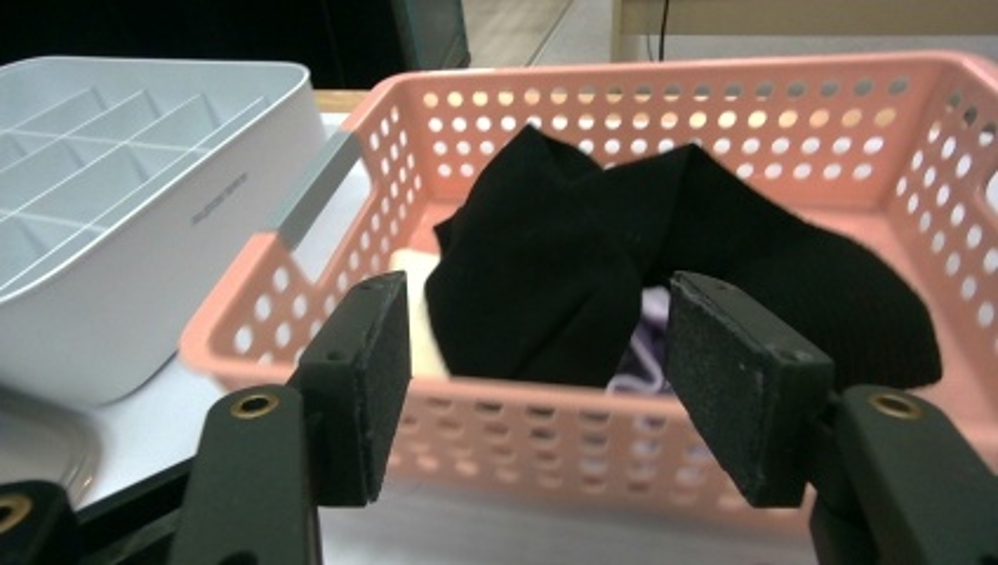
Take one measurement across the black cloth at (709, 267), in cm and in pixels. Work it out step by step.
Real size ~ 18.1 cm
Opposite edges: (441, 247), (901, 282)
Size in the image = sqrt((901 - 441)**2 + (282 - 247)**2) = 461 px
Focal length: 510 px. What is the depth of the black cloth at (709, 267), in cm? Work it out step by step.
Depth = focal length * real size / size in the image = 510 * 18.1 / 461 = 20.0 cm
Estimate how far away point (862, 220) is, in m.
0.28
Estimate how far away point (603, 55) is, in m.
2.09
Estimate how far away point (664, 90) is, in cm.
27.0
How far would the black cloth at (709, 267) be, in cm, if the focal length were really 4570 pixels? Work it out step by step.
Depth = focal length * real size / size in the image = 4570 * 18.1 / 461 = 179.4 cm
